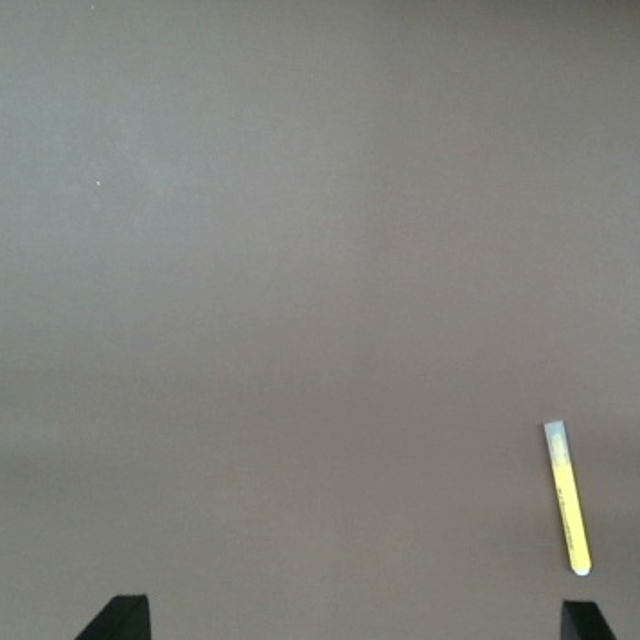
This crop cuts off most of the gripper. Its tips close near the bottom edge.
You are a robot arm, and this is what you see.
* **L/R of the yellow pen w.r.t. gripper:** right
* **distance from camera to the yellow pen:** 22.8 inches
